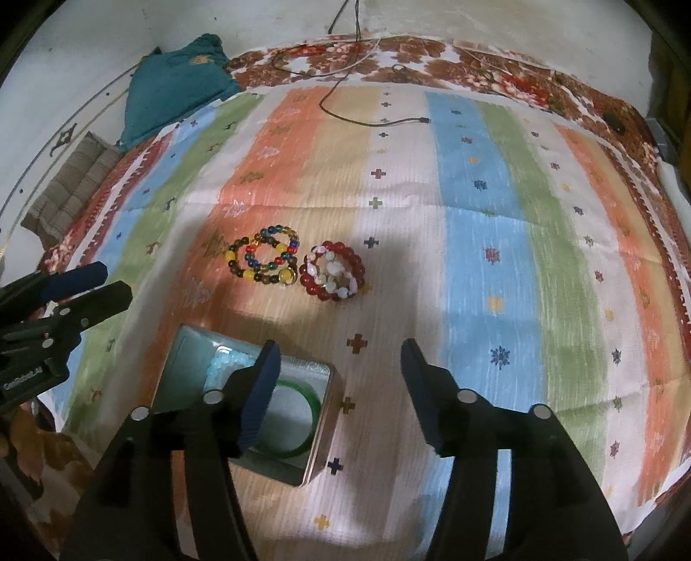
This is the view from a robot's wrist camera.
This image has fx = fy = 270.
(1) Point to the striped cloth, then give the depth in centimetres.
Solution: [475, 216], 29 centimetres
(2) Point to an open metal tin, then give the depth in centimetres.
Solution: [322, 436], 15 centimetres
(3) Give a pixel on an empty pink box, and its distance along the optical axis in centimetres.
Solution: There isn't an empty pink box in this view.
